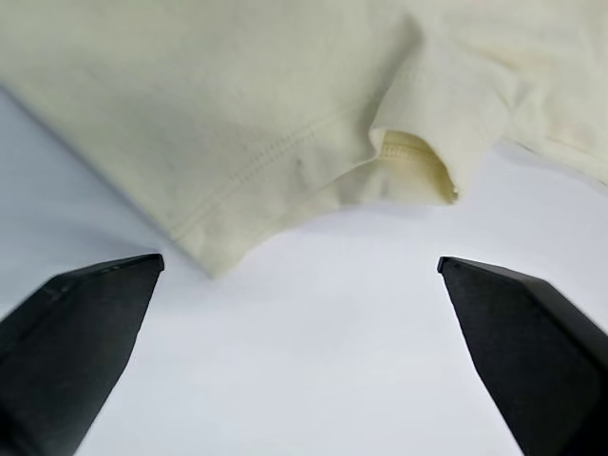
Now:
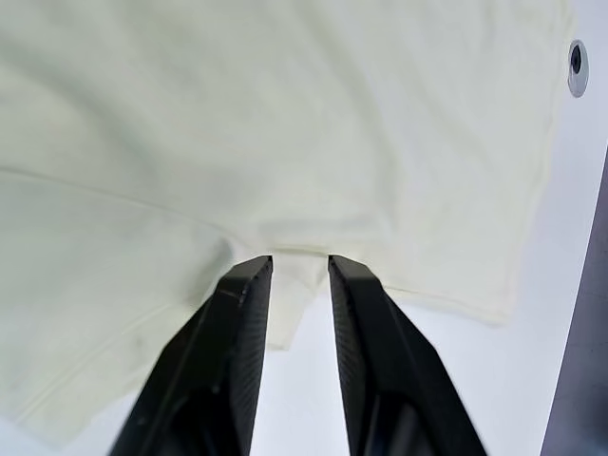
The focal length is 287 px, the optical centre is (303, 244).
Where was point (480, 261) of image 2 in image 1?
out of view
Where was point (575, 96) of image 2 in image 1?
out of view
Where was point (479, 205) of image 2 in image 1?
out of view
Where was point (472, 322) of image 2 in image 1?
out of view
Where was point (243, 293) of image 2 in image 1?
on the gripper
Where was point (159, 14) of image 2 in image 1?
out of view
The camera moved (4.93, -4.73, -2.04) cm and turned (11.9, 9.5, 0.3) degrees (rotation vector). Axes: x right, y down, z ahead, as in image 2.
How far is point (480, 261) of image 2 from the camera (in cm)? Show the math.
Same point in image 1: out of view, so can't triangulate
Depth ~ 26.8 cm
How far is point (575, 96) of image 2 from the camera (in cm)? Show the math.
Same point in image 1: out of view, so can't triangulate
Depth ~ 34.1 cm
